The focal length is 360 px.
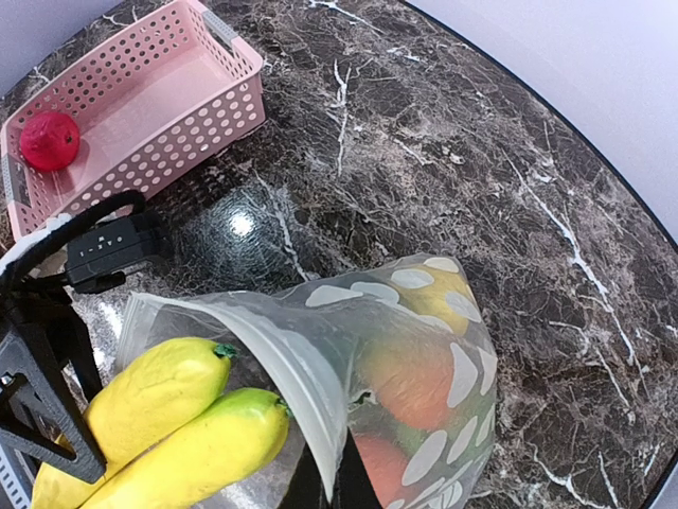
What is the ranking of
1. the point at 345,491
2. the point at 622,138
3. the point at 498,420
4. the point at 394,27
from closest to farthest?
the point at 345,491, the point at 498,420, the point at 622,138, the point at 394,27

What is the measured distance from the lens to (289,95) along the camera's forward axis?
1.279ft

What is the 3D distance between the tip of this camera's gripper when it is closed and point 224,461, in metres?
0.04

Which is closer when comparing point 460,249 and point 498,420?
point 498,420

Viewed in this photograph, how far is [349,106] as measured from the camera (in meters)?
0.38

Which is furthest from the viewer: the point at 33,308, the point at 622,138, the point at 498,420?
the point at 622,138

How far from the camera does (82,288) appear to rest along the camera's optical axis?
145 mm

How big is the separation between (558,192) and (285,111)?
32.0cm

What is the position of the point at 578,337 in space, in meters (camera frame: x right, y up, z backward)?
(0.250, -0.082, -0.298)

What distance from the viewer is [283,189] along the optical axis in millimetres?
352

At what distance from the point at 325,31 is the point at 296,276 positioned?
0.34 meters

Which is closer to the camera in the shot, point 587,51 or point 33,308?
point 33,308

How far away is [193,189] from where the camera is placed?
0.36 meters

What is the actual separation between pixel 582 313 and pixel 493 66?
0.33m

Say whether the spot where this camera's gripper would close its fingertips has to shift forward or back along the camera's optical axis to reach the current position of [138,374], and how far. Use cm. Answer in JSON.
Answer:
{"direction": "forward", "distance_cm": 2.2}

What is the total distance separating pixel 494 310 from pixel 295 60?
1.200 ft

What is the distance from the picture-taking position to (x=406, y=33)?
423 millimetres

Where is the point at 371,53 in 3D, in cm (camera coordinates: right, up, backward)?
(5.3, 25.5, -41.0)

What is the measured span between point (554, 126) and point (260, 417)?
45.6cm

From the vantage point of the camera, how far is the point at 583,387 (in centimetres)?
28.3

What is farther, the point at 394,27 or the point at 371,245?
the point at 394,27

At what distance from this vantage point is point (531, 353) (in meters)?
0.30

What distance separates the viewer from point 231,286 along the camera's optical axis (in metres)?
0.32

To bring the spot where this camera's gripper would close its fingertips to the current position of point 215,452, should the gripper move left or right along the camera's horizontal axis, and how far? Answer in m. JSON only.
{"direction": "left", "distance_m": 0.039}

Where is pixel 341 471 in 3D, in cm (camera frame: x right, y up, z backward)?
(0.3, -4.6, -6.9)

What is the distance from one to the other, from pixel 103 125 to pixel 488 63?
0.51 meters

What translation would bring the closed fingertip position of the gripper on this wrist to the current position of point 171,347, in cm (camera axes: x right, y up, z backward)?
(-5.4, 2.0, -2.0)
